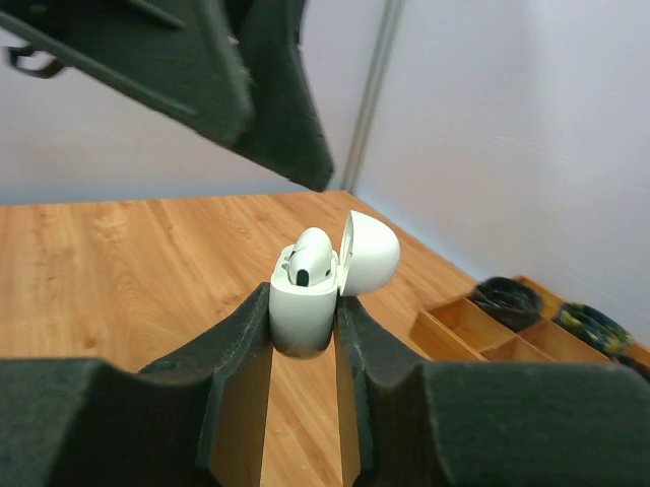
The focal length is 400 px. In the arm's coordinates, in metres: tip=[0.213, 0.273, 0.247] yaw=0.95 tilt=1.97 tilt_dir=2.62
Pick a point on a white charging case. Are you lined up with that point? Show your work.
White charging case: at (301, 311)
Where the gripper would land if lowered straight down: below the image
Error right in the image ≈ -0.003 m
Error up in the image ≈ -0.034 m, after correcting for the viewing angle (in raw pixels, the point is above the landing spot)
Image right, in the arm's axes = (cos(yaw), sin(yaw)) = (cos(0.95), sin(0.95)) = (0.582, 0.813)
Image up, in the arm's axes = (-sin(yaw), cos(yaw)) = (-0.813, 0.582)
Move = error right · image right + error up · image up = -0.003 · (0.582, 0.813) + (-0.034) · (-0.813, 0.582) = (0.026, -0.022) m
New position = tip + move = (0.213, 0.273) + (0.026, -0.022) = (0.239, 0.251) m
Distance to move = √(0.026² + (-0.022)²) = 0.034 m
Lined up (within 0.02 m)? 0.034 ≥ 0.02, so no
